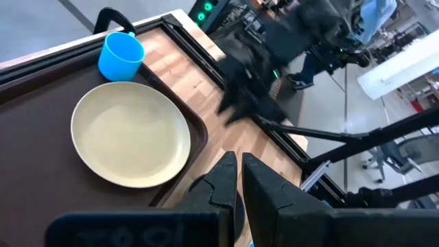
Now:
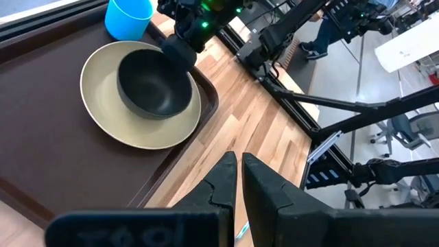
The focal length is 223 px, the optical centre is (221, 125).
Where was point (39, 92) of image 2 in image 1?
[29, 134]
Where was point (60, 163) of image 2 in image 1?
[45, 206]
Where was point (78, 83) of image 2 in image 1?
[69, 123]
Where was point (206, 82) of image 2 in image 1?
[195, 117]
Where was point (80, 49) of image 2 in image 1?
[73, 91]
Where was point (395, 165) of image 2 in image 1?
[386, 193]
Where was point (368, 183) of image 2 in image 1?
hidden
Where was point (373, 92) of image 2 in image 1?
[360, 119]
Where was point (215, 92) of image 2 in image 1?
[204, 126]
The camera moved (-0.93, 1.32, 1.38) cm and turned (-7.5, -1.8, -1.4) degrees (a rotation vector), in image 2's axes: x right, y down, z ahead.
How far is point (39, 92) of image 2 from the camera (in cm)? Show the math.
Same point in image 1: (29, 134)
Lens distortion: small
With the camera's turn undone = (29, 134) rotated by (7.5, 1.8, 1.4) degrees = (40, 100)
Shift in y = 100 - 92 = 8 px, too small to triangulate
Estimated depth ≈ 38.2 cm
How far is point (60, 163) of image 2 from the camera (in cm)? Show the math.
Same point in image 1: (45, 206)
Lens distortion: small
With the camera's turn undone = (45, 206) rotated by (7.5, 1.8, 1.4) degrees = (61, 169)
Shift in y = 169 - 163 = 6 px, too small to triangulate
Estimated depth ≈ 36.3 cm
